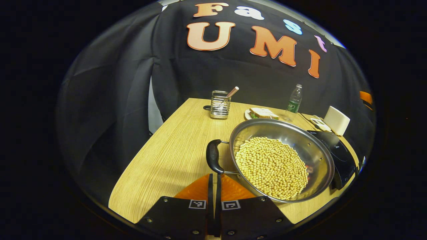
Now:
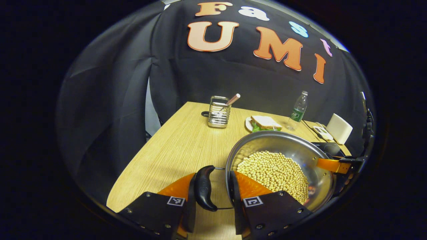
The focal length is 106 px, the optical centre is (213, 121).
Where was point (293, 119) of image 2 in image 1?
[290, 110]
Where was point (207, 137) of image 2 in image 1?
[210, 126]
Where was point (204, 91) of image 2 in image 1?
[205, 88]
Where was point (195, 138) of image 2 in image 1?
[200, 128]
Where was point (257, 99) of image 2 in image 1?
[255, 94]
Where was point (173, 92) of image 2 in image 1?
[175, 89]
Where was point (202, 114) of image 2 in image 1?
[204, 108]
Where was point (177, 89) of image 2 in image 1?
[178, 87]
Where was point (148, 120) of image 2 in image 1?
[151, 118]
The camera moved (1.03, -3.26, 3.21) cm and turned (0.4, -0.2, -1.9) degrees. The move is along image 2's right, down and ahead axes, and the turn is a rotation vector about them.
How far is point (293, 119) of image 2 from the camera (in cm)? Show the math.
In image 1: (290, 110)
Lens distortion: too large to triangulate
Estimated depth ≈ 39.4 cm
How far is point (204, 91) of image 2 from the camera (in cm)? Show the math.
In image 1: (205, 88)
Lens distortion: too large to triangulate
Estimated depth ≈ 65.6 cm
